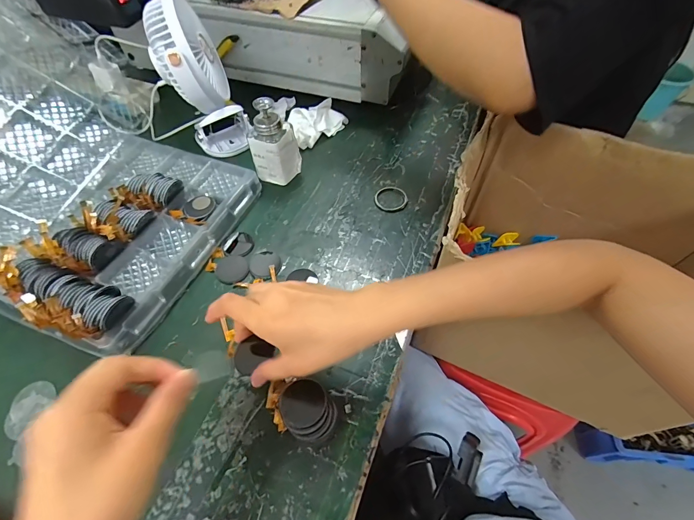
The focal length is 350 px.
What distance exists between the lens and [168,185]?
0.478m

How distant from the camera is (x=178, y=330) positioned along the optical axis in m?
0.399

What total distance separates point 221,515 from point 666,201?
2.347ft

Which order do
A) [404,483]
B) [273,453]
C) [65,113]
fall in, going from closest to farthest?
[273,453] → [404,483] → [65,113]

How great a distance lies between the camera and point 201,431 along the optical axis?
0.336 m

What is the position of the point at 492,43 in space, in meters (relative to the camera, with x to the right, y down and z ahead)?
(0.153, -0.228, 0.362)

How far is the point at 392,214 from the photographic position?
19.35 inches

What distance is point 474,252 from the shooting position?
2.209 feet

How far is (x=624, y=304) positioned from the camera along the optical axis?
0.254m

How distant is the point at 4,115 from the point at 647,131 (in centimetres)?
257.6

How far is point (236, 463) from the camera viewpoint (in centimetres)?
32.1

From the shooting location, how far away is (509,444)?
1.775 ft

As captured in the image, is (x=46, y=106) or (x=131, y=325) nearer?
(x=131, y=325)

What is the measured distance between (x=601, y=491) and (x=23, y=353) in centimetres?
130.1

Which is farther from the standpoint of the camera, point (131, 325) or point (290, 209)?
point (290, 209)

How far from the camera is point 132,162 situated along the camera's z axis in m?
0.549

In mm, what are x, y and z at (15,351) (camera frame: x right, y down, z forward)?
(-371, 102, 386)

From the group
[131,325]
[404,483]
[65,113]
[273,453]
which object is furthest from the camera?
[65,113]

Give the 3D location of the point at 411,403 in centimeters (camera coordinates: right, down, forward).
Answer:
(10.6, 23.5, 56.6)

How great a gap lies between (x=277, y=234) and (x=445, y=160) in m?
0.294

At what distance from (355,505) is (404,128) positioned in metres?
0.548

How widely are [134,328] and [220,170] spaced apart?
0.269m

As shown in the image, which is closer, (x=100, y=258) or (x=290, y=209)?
(x=100, y=258)
